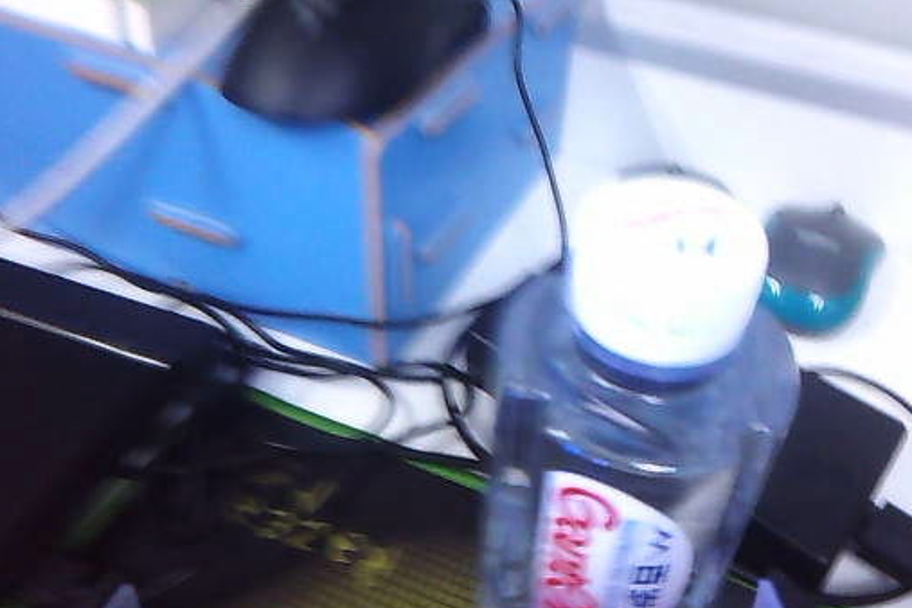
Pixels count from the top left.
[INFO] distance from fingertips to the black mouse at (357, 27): 9.3 inches.
